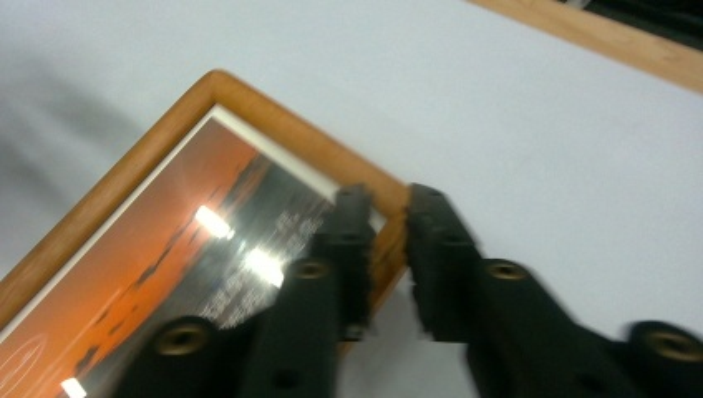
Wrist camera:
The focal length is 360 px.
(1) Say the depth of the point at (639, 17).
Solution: 52.8in
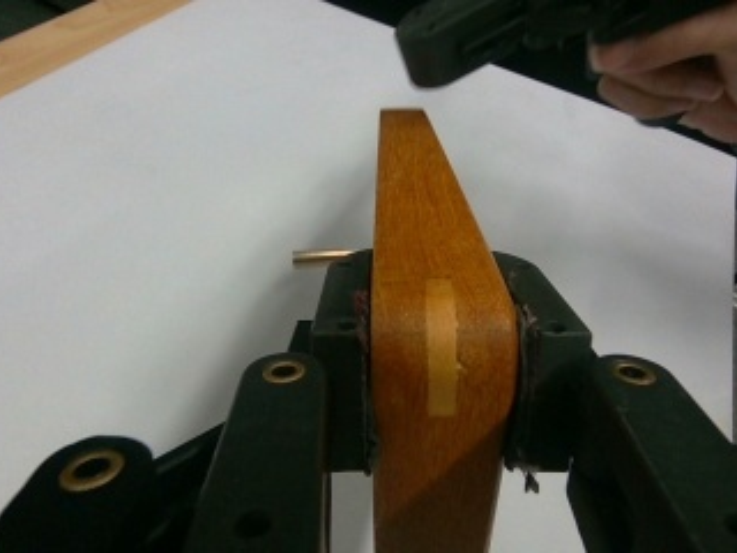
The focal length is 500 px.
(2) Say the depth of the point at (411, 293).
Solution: 3.1in
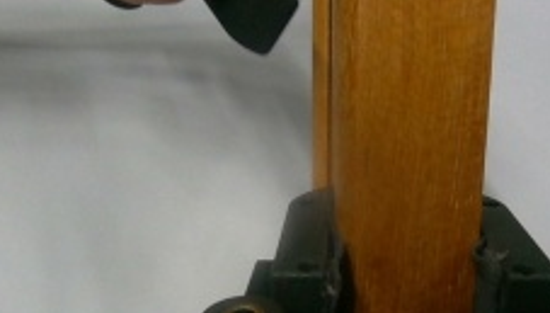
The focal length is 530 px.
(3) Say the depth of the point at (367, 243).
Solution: 3.0in
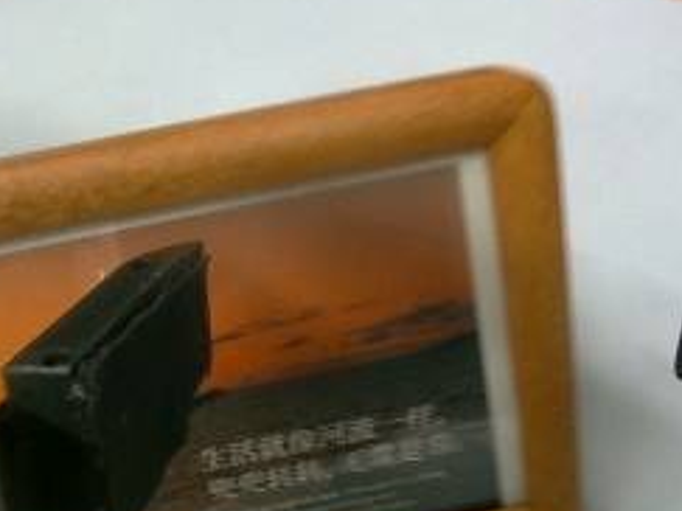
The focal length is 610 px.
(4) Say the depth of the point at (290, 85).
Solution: 12.2in
